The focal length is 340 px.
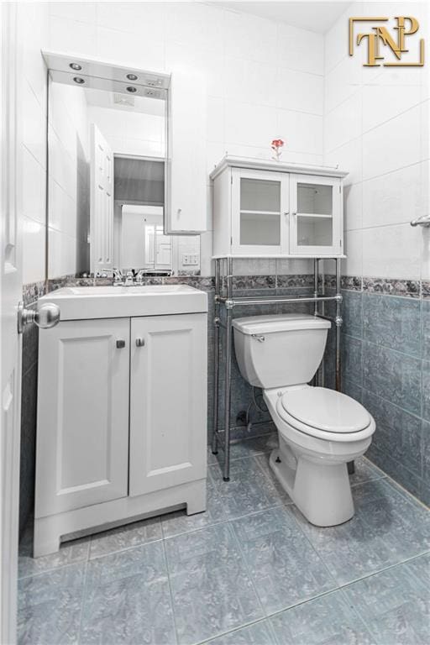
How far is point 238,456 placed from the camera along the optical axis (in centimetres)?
182

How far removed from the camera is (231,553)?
3.94 feet

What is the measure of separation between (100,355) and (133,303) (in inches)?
8.7

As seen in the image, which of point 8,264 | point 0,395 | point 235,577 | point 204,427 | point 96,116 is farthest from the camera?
point 96,116

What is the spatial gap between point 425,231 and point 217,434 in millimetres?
1391

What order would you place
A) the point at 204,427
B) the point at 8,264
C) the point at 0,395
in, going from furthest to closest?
1. the point at 204,427
2. the point at 8,264
3. the point at 0,395

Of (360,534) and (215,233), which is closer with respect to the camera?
(360,534)

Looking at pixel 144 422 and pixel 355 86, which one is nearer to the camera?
pixel 144 422

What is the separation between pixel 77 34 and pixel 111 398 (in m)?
1.67

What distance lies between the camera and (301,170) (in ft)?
5.52

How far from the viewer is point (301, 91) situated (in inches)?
77.7

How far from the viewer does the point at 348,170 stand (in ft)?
6.07

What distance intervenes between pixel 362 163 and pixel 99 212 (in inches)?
53.2

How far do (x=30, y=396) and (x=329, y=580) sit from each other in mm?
1238

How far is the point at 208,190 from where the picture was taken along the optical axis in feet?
6.01

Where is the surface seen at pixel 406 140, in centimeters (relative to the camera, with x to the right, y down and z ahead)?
(84, -80, 149)

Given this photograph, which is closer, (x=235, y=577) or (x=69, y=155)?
(x=235, y=577)

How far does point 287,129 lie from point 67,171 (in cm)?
124

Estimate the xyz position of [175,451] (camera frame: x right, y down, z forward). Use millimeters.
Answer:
(-154, 508, 1333)

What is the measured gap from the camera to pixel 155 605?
101 centimetres

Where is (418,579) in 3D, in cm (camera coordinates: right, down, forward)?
(66, 83, 109)

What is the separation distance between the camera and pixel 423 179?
55.3 inches

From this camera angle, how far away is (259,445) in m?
1.92
